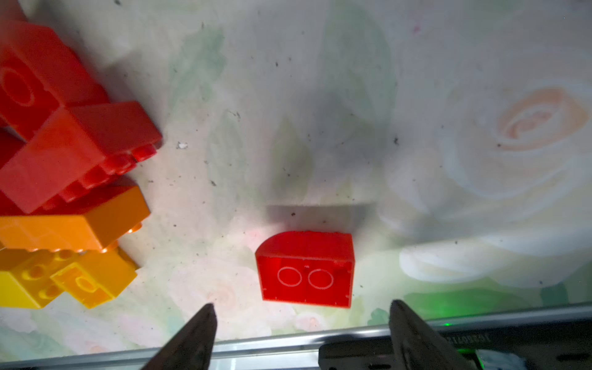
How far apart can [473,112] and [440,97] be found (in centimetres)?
1.5

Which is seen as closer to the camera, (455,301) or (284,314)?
(455,301)

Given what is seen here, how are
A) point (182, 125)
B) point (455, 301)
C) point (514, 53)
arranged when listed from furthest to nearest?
point (455, 301)
point (182, 125)
point (514, 53)

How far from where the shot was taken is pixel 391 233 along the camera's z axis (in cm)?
11.2

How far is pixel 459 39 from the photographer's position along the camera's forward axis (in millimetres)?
75

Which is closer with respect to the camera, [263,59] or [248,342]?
[263,59]

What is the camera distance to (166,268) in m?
0.149

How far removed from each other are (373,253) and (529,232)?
0.074 metres

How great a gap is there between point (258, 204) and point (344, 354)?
12.1 cm

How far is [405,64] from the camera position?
0.263 feet

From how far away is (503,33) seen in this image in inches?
2.86

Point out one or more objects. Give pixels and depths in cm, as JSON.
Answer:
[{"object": "lone red brick", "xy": [306, 269], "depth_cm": 10.4}]

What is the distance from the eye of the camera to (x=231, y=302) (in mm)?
156

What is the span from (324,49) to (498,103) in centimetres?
7.1

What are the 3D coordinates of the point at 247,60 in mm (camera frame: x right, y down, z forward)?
(-22, -51, 87)

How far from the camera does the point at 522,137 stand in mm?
86

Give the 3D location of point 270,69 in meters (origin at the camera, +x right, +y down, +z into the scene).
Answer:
(-0.013, -0.048, 0.087)

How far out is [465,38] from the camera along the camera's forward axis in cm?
7.5
